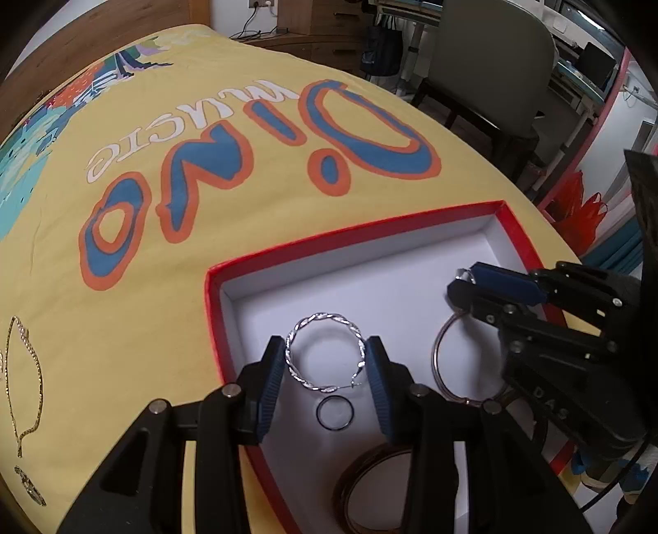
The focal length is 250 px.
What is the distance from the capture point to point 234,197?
169mm

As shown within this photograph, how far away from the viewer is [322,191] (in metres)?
0.176

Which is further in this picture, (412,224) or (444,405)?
(412,224)

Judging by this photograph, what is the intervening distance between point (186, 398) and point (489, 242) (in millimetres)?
238

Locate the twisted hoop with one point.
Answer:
(324, 355)

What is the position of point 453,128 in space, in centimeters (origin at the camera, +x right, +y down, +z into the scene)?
(79.6, -92.5, 122.9)

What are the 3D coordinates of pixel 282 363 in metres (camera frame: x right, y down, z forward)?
(-0.020, 0.040, 0.111)

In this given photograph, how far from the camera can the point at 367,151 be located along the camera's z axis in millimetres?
205

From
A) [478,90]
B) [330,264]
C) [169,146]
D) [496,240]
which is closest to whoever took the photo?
[330,264]

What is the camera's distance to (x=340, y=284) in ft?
0.492

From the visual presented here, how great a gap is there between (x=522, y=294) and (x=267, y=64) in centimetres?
53.2

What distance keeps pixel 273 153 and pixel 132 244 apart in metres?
0.135

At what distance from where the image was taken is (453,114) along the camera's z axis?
98.0 cm

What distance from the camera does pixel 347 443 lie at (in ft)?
0.368

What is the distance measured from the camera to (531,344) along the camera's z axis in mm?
81

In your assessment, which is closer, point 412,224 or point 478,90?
point 412,224

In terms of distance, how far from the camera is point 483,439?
5.3 centimetres

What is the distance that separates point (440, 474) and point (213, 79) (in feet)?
1.693
